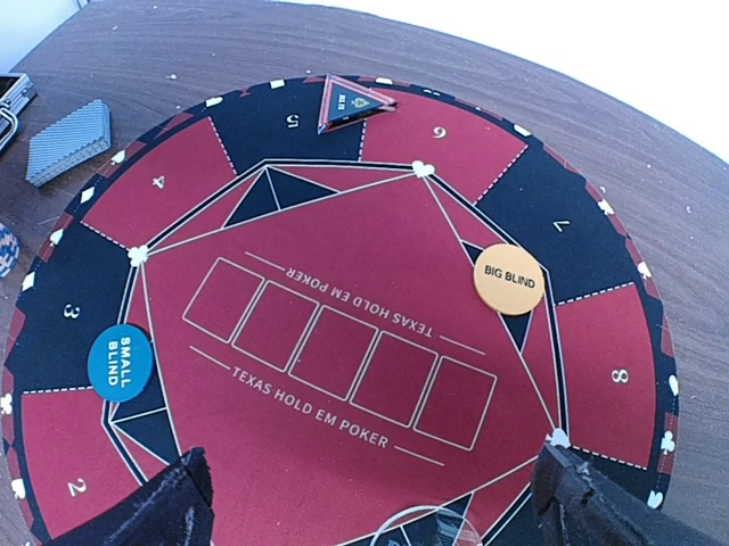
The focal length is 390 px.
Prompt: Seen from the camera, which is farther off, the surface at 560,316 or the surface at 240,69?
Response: the surface at 240,69

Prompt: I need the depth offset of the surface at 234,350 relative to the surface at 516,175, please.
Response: -6.8 cm

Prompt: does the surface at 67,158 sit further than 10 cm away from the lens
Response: yes

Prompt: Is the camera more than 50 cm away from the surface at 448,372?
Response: no

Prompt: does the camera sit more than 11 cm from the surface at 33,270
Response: yes

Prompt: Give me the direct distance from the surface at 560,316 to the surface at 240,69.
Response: 34.3 cm

